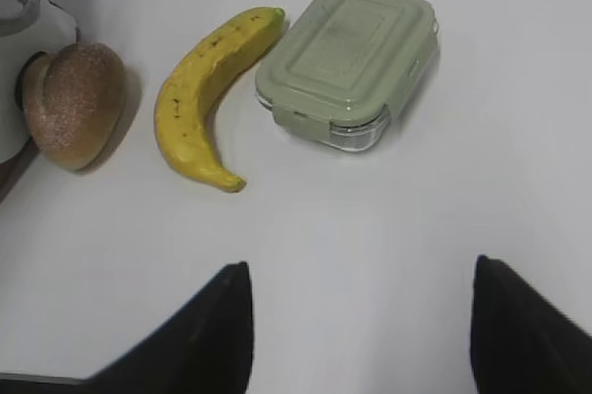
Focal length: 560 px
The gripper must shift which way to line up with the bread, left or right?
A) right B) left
B)

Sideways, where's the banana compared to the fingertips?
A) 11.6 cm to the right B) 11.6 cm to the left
B)

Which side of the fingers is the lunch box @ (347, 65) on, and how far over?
0.4 cm to the left

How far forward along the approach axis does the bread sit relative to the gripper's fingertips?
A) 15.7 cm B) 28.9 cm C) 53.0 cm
B)

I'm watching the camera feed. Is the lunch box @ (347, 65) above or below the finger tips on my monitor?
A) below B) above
B)

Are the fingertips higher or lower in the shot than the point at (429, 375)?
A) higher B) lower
A)

